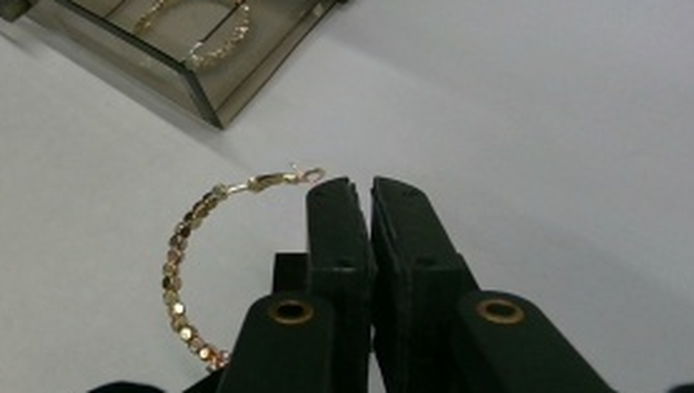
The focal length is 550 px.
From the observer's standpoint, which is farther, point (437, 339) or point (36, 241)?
point (36, 241)

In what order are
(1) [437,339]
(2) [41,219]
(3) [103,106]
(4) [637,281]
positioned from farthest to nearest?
(3) [103,106] > (2) [41,219] > (4) [637,281] > (1) [437,339]

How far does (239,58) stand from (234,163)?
0.034m

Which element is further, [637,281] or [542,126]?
[542,126]

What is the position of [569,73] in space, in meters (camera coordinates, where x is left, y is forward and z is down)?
(-0.071, 0.178, -0.039)

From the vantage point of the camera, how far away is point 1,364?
14.5 cm

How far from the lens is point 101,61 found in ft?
0.656

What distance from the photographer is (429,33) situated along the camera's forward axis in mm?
192

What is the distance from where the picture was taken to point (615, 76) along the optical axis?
0.177 metres

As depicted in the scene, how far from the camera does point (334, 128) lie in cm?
17.5

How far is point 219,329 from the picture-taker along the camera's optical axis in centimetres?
14.3

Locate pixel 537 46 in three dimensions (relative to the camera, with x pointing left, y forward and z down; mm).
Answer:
(-63, 185, -50)

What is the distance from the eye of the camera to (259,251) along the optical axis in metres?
0.156

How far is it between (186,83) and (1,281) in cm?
8.2

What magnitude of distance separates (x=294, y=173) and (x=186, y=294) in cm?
4.7

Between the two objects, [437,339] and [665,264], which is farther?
[665,264]

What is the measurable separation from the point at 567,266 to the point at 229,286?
0.091 metres

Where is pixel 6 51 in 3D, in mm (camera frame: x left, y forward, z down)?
(136, 208, -58)

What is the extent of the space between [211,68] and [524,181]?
9.8 cm

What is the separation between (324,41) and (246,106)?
0.038 meters

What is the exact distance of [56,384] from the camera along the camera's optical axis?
141 millimetres

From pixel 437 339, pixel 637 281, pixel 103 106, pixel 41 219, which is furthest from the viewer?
pixel 103 106

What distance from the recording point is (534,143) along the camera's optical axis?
0.166 m
